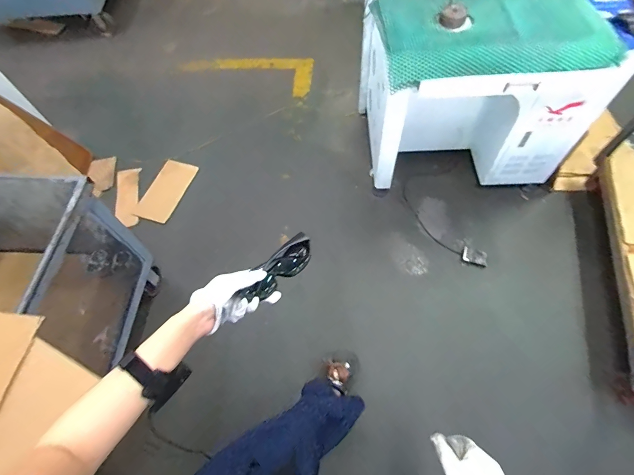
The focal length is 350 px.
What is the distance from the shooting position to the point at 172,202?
1865 mm

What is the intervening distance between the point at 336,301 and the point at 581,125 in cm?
120.7

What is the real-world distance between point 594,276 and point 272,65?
221.9cm

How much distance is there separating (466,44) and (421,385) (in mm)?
1190

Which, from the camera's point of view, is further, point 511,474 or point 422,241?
point 422,241

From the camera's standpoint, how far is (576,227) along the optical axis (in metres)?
1.759

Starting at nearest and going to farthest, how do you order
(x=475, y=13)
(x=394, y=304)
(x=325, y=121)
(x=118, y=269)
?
(x=475, y=13), (x=118, y=269), (x=394, y=304), (x=325, y=121)

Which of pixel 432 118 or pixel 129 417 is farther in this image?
pixel 432 118

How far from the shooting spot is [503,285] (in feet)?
4.994

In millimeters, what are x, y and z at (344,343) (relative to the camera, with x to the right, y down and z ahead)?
(113, 431, 1432)

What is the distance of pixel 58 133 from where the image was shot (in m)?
1.764

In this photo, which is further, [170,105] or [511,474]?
[170,105]

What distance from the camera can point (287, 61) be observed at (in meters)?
2.475

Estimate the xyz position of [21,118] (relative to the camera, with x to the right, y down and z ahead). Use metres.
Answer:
(-1.378, -0.556, 1.643)

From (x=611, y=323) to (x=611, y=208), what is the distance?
1.574ft

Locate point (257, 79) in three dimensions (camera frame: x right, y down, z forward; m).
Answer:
(-0.383, -1.014, 2.253)

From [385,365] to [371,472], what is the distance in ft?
1.207

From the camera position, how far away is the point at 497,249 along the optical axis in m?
1.620

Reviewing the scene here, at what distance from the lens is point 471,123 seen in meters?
1.671

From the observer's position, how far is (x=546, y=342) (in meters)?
1.472

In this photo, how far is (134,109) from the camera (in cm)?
216.4

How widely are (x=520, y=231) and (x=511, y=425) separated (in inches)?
35.21

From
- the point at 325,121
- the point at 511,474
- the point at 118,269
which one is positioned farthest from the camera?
the point at 325,121
